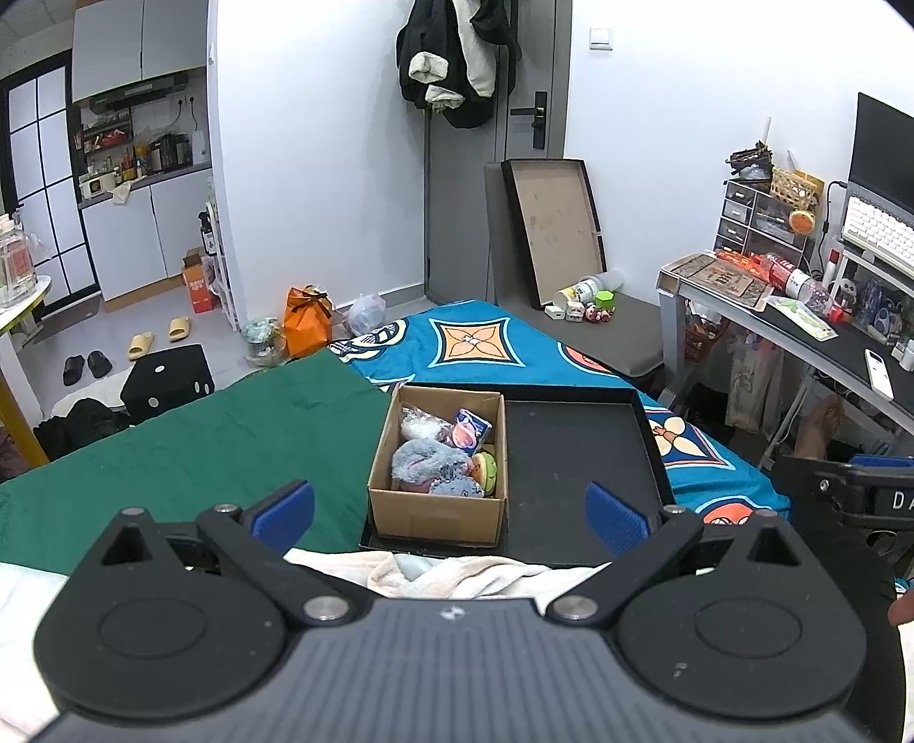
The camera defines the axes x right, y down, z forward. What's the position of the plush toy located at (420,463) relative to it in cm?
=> (-3.6, 10.1, 51.5)
